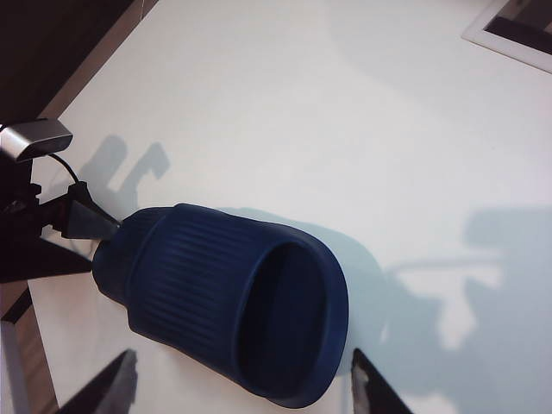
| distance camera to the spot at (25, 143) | 0.32 metres. |
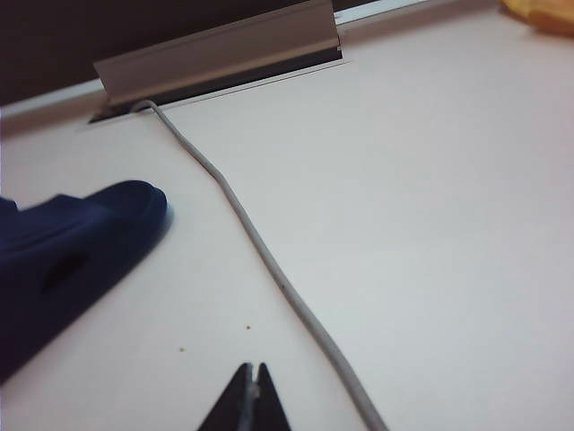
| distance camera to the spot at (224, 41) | 0.59 metres. |
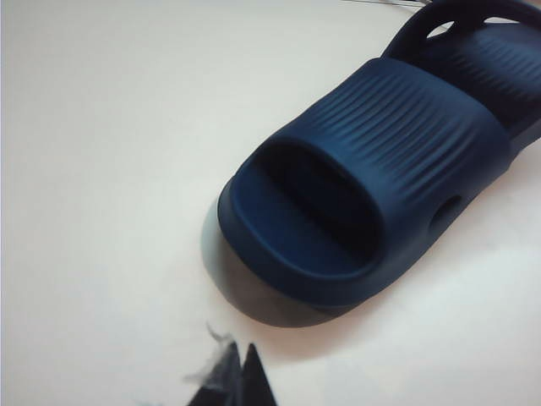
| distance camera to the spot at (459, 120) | 0.20 metres. |
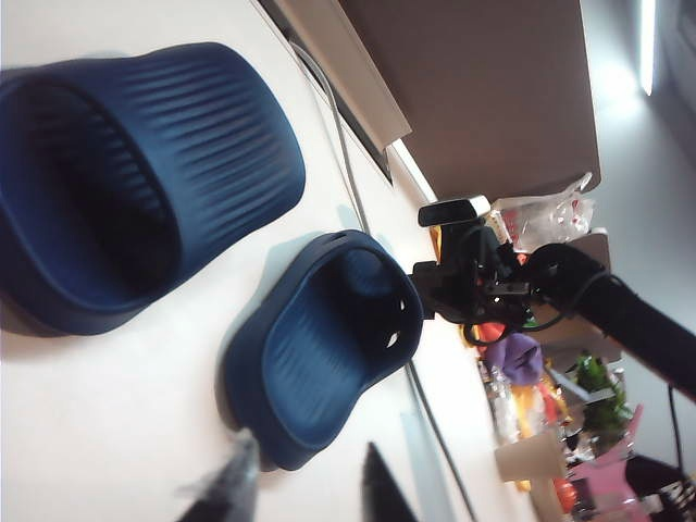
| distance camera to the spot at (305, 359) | 0.32 metres. |
